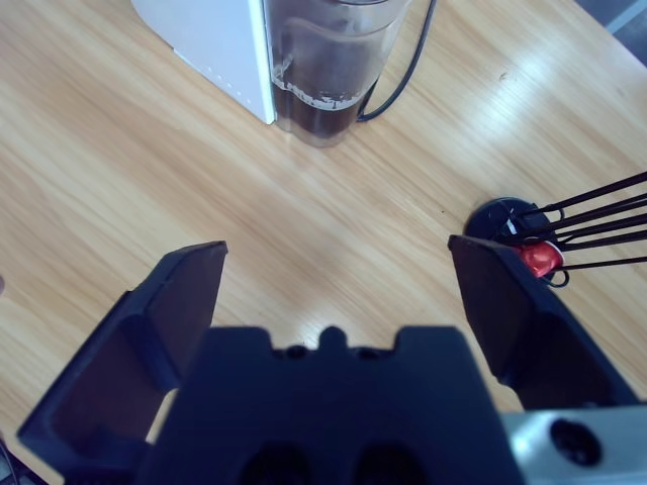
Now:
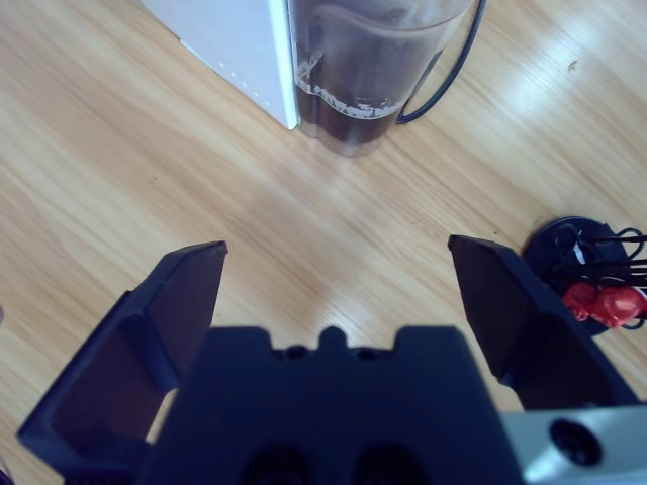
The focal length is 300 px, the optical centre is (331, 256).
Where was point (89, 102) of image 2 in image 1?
[91, 99]
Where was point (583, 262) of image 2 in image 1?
[515, 232]
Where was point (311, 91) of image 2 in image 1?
[285, 87]
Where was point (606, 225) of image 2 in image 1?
[533, 204]
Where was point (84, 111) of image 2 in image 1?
[86, 106]
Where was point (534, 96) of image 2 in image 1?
[471, 101]
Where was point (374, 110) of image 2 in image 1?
[335, 102]
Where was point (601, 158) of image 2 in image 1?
[528, 151]
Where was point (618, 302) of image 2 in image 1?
[536, 256]
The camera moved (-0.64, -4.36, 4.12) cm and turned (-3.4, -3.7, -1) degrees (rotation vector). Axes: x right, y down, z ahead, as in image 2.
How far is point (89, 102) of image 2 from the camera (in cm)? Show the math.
Same point in image 1: (91, 99)
Lens distortion: small
Without the rotation = (91, 99) rotated by (3.4, 3.7, 1) degrees = (117, 80)
Parallax in x = 117 - 89 = 28 px
Pixels from centre = 117 - 331 = -214 px
Depth = (focal length * move right - pixels from centre * move ahead) / parallax = (300 * (-0.64) - (-214) * 4.12) / 28 = (-192 - (-881.68)) / 28 = 689.68 / 28 = 24.6 cm
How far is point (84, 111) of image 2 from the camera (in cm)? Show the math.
Same point in image 1: (86, 106)
Lens distortion: small
Without the rotation = (86, 106) rotated by (3.4, 3.7, 1) degrees = (112, 87)
Parallax in x = 112 - 84 = 28 px
Pixels from centre = 112 - 331 = -219 px
Depth = (focal length * move right - pixels from centre * move ahead) / parallax = (300 * (-0.64) - (-219) * 4.12) / 28 = (-192 - (-902.28)) / 28 = 710.28 / 28 = 25.4 cm
